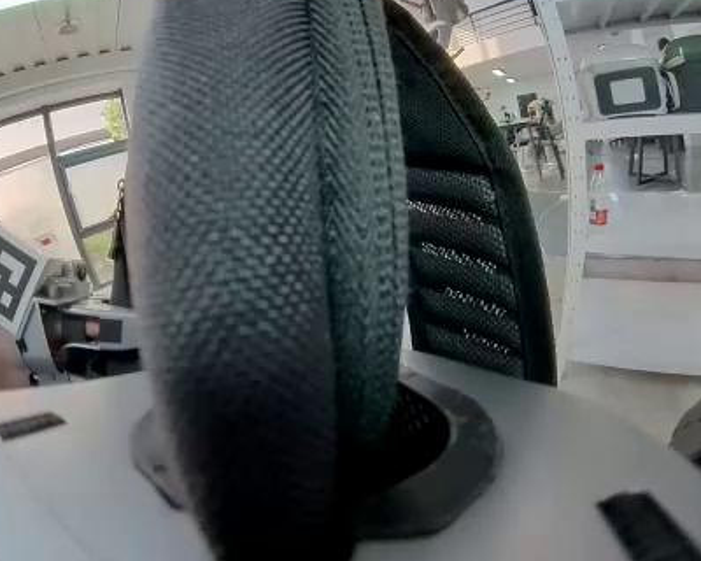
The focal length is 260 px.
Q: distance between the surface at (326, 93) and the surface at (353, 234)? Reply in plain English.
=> The distance is about 3.3 cm.
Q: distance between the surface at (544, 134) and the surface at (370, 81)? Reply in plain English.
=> The distance is about 396.9 cm.
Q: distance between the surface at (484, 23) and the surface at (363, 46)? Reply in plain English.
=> The distance is about 767.7 cm.
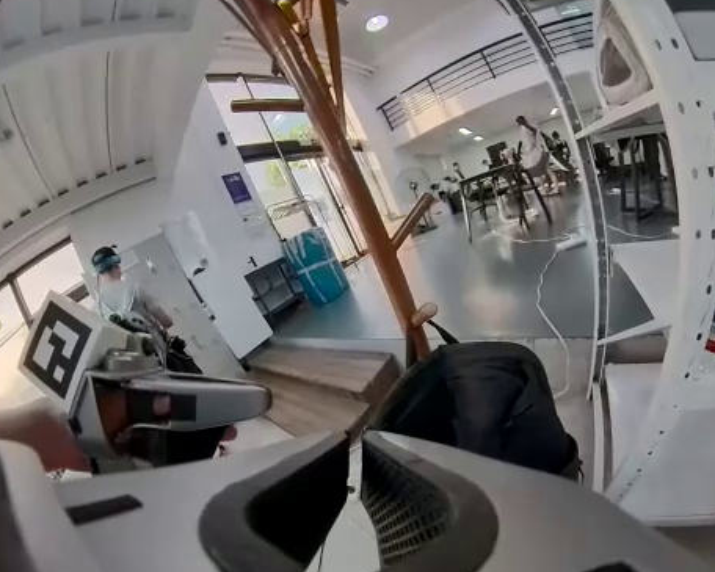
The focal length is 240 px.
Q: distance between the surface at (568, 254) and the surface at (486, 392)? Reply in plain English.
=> The distance is about 178.6 cm.
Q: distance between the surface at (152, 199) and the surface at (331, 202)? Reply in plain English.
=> The distance is about 318.0 cm.
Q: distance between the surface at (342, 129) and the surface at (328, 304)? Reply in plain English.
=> The distance is about 264.6 cm.
